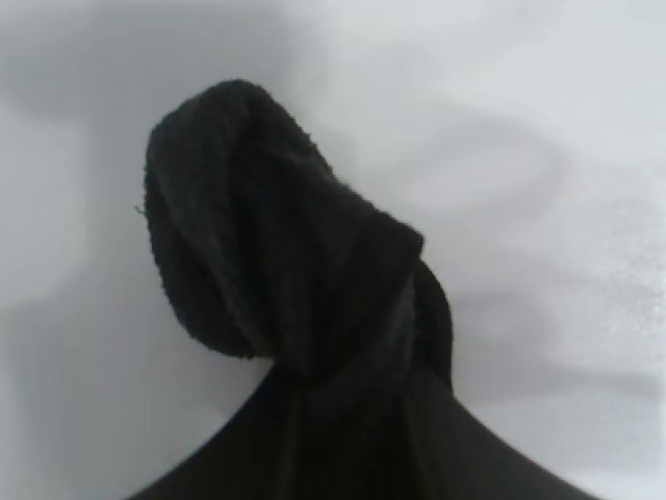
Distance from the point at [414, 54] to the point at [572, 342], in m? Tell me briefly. 0.072 meters
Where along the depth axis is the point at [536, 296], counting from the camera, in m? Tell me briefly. Somewhere near 0.117 meters.
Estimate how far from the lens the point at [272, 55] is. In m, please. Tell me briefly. It's roughly 0.126 meters from the lens.
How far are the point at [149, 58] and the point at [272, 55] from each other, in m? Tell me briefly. roughly 0.031 meters
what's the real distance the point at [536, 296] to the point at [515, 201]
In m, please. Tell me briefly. 0.021 meters
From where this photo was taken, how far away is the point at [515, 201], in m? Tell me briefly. Depth: 0.117 meters.
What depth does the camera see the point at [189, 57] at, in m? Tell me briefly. Close to 0.130 meters.
